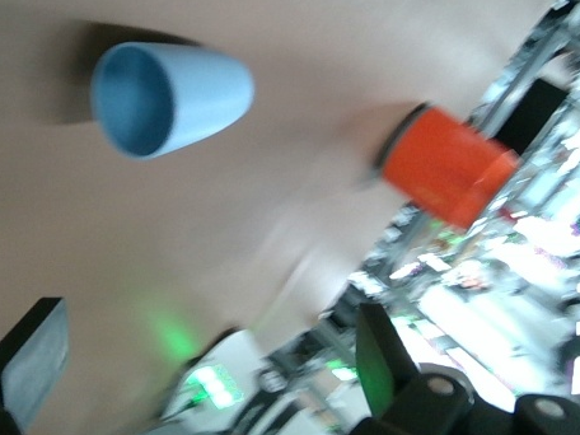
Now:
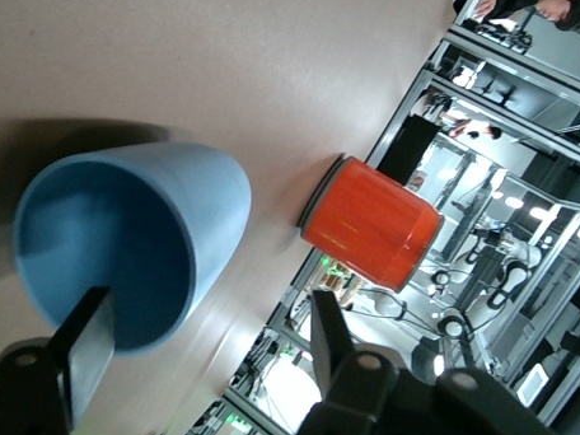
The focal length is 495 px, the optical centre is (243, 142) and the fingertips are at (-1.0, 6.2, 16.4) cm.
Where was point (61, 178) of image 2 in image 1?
[119, 56]
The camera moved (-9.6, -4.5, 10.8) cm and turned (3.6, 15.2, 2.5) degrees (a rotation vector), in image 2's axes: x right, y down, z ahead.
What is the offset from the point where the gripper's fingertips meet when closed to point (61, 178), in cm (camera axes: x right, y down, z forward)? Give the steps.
Same point in image 1: (119, 56)
Lens distortion: small
Without the rotation = (119, 56) rotated by (-3.6, -15.2, -2.5) degrees = (-36, 89)
Shift in x = -36 - 61 = -97 px
Pixels from centre = -36 - 243 = -279 px
Depth = (focal length * move right - pixels from centre * move ahead) / shift = (495 * (-9.6) - (-279) * 10.8) / (-97) = (-4752 - (-3013.2)) / (-97) = -1738.8 / (-97) = 17.9 cm
Right of the camera = (x - centre x) * depth / focal length = (61 - 243) * 17.9 / 495 = -6.6 cm
Down from the camera = (y - centre y) * depth / focal length = (178 - 142) * 17.9 / 495 = 1.3 cm
Offset = (right, down, depth) - fingertips = (-6.6, 1.3, 17.9) - (-1.0, 6.2, 16.4) = (-5.6, -4.9, 1.5) cm
Between the fingers? no
